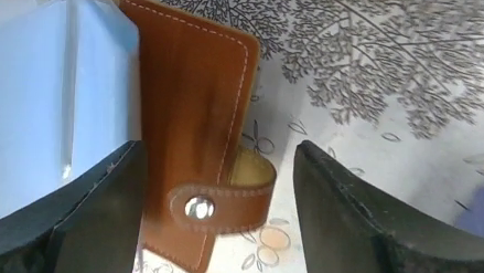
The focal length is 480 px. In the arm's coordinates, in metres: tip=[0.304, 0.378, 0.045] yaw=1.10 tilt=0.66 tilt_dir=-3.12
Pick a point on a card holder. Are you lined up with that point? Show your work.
Card holder: pixel (204, 60)
Where the gripper would land if lowered vertically: (242, 124)
Error right in the image ≈ -0.014 m
Error up in the image ≈ 0.022 m
Image right, in the arm's axes = (cos(yaw), sin(yaw)) = (cos(1.10), sin(1.10)) = (0.454, 0.891)
Image up, in the arm's axes = (-sin(yaw), cos(yaw)) = (-0.891, 0.454)
Move = error right × image right + error up × image up = -0.014 × (0.454, 0.891) + 0.022 × (-0.891, 0.454) = (-0.026, -0.002) m
Target = tip + move = (0.304, 0.378) + (-0.026, -0.002) = (0.278, 0.376) m
Distance to move = √((-0.026)² + (-0.002)²) = 0.026 m
Lined up (within 0.02 m)? 0.026 ≥ 0.02, so no
